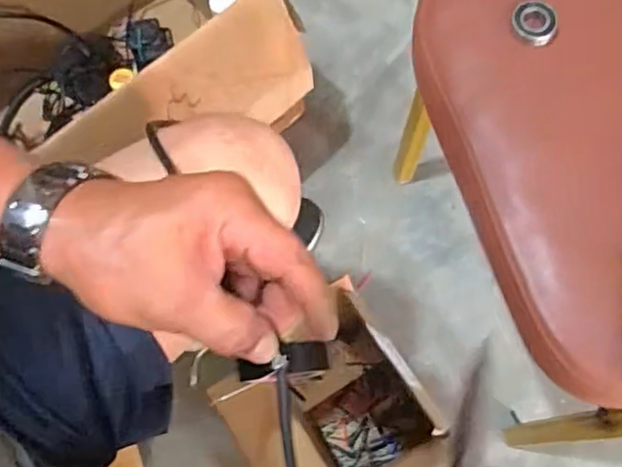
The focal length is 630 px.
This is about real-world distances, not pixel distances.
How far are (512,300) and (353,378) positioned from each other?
1.395ft

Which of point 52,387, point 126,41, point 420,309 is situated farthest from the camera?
point 126,41

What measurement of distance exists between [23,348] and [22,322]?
0.055 feet

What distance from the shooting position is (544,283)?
40.7 centimetres

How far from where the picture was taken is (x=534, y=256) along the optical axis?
0.41 meters

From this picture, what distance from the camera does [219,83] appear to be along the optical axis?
0.73m

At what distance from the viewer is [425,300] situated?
87.7 cm

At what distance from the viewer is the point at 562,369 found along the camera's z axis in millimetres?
407

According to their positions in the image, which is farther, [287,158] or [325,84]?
[325,84]

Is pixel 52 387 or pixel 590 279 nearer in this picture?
pixel 590 279

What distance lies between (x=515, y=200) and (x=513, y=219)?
1.4 cm

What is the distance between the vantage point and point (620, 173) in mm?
418

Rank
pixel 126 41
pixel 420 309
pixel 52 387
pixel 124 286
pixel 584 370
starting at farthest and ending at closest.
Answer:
pixel 126 41
pixel 420 309
pixel 52 387
pixel 584 370
pixel 124 286

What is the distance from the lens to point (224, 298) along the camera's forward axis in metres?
0.29

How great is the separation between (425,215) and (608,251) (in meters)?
0.49

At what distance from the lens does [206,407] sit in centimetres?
78.5

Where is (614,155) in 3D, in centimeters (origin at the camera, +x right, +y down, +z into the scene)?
(21.5, -5.5, 42.3)

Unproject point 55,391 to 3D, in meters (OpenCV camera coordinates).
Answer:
(-0.169, 0.108, 0.445)

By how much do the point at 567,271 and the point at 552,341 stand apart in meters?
0.05

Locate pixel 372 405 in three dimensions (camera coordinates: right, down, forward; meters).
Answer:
(0.082, 0.227, 0.810)

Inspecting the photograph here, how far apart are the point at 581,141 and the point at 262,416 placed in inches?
19.96

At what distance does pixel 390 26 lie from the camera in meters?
0.98

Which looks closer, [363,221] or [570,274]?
[570,274]
